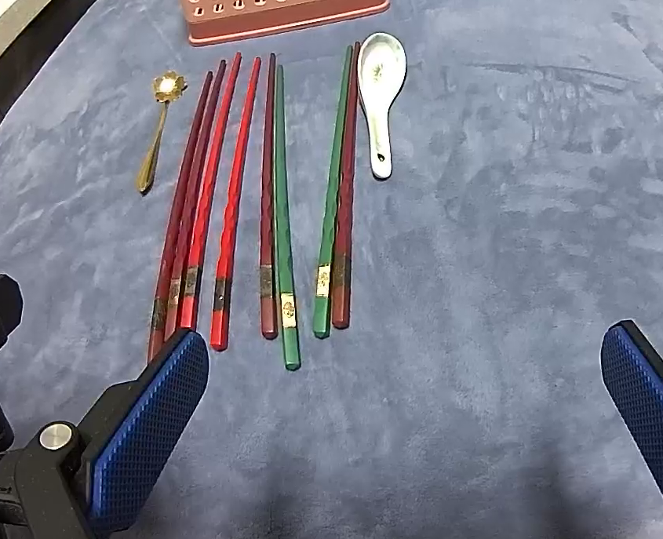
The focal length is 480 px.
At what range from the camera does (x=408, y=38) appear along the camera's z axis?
14.19 inches

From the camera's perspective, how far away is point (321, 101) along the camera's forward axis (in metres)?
0.334

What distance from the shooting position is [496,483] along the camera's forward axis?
0.636 feet

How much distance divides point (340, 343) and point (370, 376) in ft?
0.075

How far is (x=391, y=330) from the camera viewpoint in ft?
0.790

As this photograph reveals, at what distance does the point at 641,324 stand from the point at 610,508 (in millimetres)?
98

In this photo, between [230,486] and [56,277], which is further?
[56,277]

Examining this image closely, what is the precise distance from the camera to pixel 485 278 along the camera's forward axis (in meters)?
0.246

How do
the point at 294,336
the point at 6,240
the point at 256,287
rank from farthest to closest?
the point at 6,240, the point at 256,287, the point at 294,336

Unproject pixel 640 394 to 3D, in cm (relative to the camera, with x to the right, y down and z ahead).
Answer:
(6.3, 2.9, 8.6)

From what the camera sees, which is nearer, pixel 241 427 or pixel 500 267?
pixel 241 427

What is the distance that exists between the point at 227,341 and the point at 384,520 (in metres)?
0.118

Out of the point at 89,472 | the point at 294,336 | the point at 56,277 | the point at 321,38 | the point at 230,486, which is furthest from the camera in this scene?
the point at 321,38

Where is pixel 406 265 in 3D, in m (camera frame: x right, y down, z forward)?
(0.040, -0.002, 0.258)

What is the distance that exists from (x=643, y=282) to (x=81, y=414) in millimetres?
318

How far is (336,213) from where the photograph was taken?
279 millimetres

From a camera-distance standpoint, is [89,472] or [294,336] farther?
[294,336]

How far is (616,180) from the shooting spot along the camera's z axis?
261 millimetres

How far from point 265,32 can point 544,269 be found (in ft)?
1.018

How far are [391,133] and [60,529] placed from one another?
0.966 ft

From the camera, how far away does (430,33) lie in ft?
1.184

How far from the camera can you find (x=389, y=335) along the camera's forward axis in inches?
9.45

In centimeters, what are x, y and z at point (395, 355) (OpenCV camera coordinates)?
(3.0, 4.2, 23.4)
